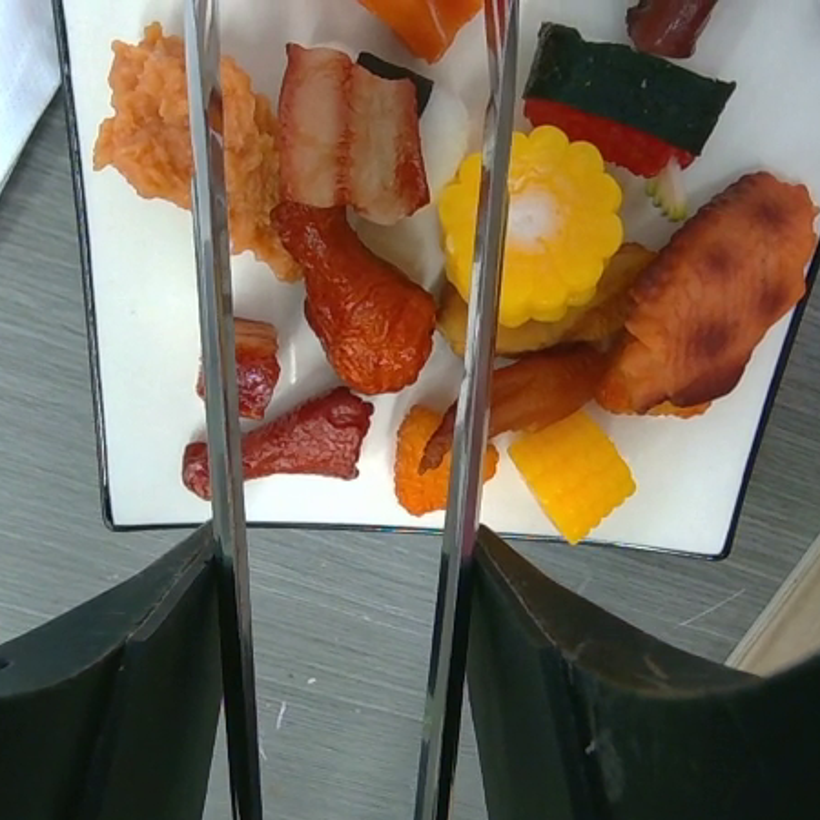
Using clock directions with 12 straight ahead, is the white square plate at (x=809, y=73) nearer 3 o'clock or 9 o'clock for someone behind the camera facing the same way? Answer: 3 o'clock
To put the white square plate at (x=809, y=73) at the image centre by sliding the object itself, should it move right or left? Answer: left
